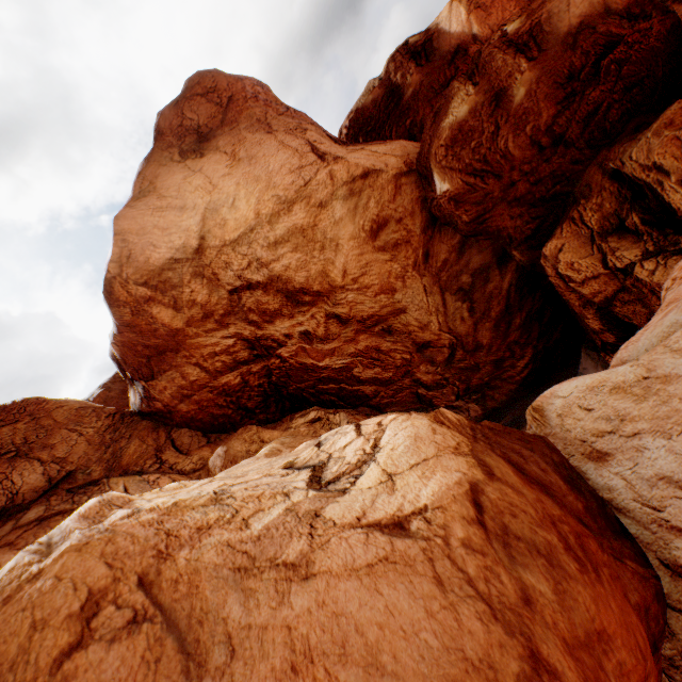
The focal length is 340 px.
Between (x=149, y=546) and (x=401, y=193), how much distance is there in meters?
15.2

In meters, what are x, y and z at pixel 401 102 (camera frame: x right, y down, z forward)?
(4.90, -19.37, 27.73)

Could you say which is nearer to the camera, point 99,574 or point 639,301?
point 99,574

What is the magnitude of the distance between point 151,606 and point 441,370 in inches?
590

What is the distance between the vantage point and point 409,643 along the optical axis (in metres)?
3.73

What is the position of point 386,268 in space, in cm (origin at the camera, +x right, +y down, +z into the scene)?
(200, -322, 1504)

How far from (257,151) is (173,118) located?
5.99 m

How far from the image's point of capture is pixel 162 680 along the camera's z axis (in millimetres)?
3668

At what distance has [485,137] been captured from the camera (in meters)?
13.1

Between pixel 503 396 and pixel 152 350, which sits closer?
pixel 152 350

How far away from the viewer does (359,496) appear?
588 cm

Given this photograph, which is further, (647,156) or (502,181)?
(502,181)

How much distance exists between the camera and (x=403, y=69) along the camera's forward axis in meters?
27.1

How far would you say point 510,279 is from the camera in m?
15.7

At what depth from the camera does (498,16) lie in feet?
75.3

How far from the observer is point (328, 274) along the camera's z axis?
48.4 ft

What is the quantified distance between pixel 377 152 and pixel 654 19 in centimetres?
1023

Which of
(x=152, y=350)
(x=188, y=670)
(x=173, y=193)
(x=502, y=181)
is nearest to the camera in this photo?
(x=188, y=670)

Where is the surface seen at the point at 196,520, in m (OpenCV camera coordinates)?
(-2.27, 2.82, 5.35)

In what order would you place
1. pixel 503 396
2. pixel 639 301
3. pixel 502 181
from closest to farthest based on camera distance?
1. pixel 639 301
2. pixel 502 181
3. pixel 503 396

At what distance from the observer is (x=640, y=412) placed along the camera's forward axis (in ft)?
19.4

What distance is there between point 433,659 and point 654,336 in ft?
22.5

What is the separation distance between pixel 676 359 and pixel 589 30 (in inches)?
456
